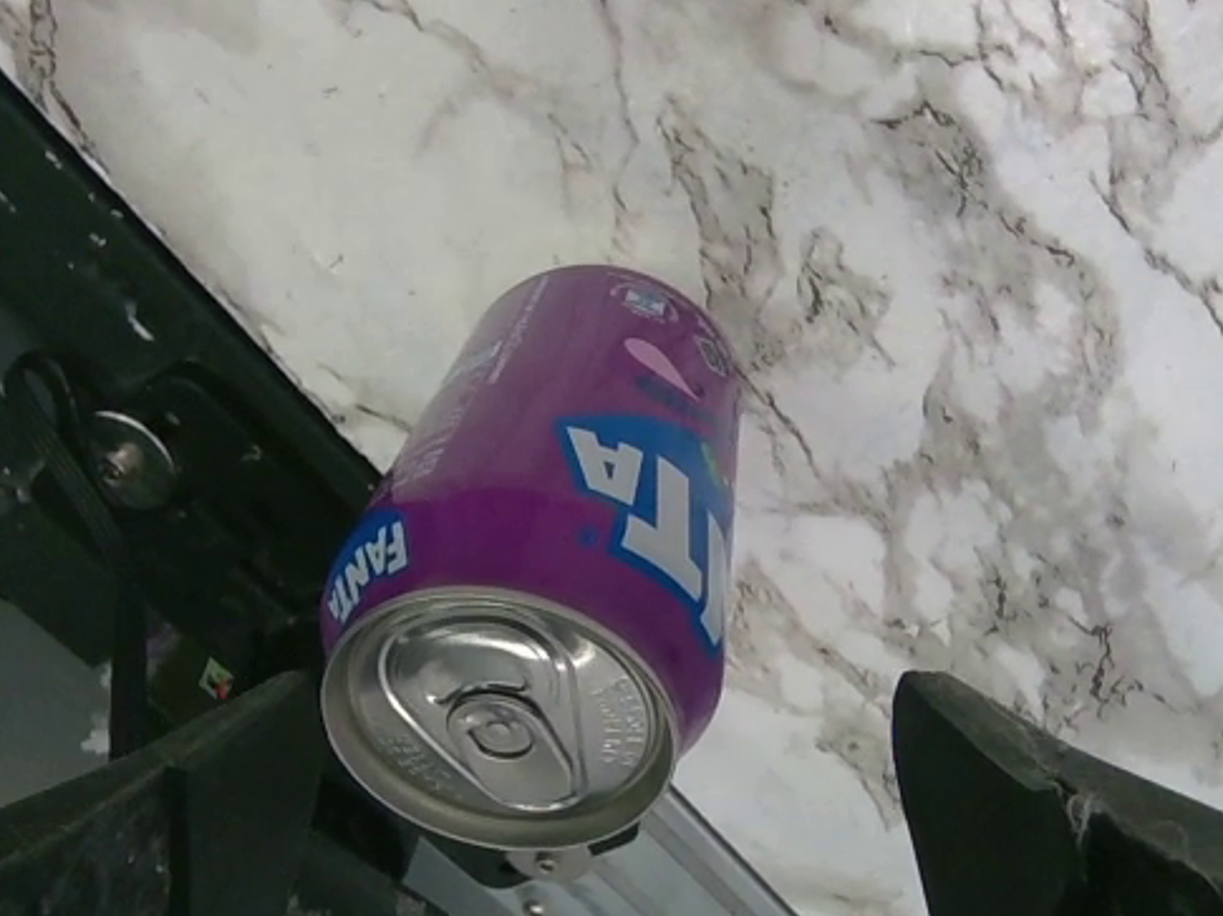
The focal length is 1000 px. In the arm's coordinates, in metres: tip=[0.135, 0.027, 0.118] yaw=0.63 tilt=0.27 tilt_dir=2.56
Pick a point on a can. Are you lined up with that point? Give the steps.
Can: at (525, 609)
Spot straight below the gripper: (610, 684)
Gap right in the picture ≈ -0.010 m
Gap up in the picture ≈ 0.020 m
Picture right, in the arm's axes = (cos(yaw), sin(yaw)) = (cos(0.63), sin(0.63)) = (0.808, 0.589)
Picture up, in the arm's axes = (-sin(yaw), cos(yaw)) = (-0.589, 0.808)
Move = gap right * picture right + gap up * picture up = -0.010 * (0.808, 0.589) + 0.020 * (-0.589, 0.808) = (-0.020, 0.010) m
New position = tip + move = (0.135, 0.027) + (-0.020, 0.010) = (0.115, 0.037) m
Distance to move = sqrt((-0.020)^2 + 0.010^2) = 0.022 m
Lined up (within 0.02 m)? 0.022 >= 0.02, so no
